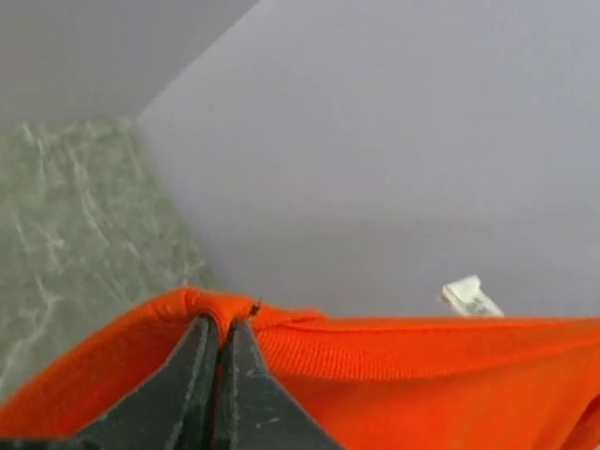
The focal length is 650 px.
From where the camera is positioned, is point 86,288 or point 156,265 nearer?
point 86,288

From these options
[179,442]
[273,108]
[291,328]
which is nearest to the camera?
[179,442]

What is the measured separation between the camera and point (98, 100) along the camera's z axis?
756 mm

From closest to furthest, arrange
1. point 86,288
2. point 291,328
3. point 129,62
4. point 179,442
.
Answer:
1. point 179,442
2. point 291,328
3. point 86,288
4. point 129,62

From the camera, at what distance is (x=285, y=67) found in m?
0.769

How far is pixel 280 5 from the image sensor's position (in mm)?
760

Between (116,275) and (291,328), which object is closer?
(291,328)

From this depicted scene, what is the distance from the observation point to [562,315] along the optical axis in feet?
2.262

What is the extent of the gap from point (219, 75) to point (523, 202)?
1.272ft

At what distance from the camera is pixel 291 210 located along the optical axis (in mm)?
797

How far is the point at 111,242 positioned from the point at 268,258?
205 millimetres

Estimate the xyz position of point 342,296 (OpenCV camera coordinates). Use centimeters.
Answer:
(5.1, 8.8, 78.8)

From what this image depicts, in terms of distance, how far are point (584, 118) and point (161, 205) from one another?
1.595 ft

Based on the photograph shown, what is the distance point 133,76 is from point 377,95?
0.284 m

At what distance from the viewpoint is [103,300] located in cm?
65.7

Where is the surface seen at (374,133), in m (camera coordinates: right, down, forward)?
(0.082, -0.102, 0.739)

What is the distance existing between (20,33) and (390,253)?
1.472 ft

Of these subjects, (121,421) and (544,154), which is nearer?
(121,421)

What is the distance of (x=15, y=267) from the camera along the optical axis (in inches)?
23.32

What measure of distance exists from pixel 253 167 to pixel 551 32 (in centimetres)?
35.8

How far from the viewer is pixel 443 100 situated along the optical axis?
0.702 m

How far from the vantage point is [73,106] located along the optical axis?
2.412 ft

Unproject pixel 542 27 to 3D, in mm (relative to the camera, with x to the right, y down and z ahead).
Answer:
(234, -191, 652)
